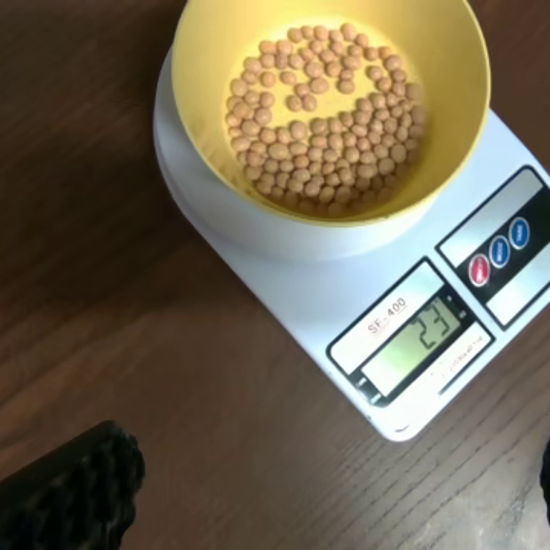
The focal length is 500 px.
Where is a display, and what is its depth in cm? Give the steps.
Position in the image: (430, 327)
Opposite edges: (373, 383), (448, 309)
Size in the image = √((448 - 373)² + (383 - 309)²) = 105 px
True size ≈ 5.1 cm
Distance from the camera = focal length · true size / size in the image = 500 · 5.1 / 105 = 24.3 cm
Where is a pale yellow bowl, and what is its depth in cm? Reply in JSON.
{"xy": [427, 28], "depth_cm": 21.1}
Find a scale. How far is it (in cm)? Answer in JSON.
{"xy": [399, 313], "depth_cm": 24.0}
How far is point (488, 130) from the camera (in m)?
0.255
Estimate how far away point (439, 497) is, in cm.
25.2
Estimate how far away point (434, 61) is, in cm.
21.5
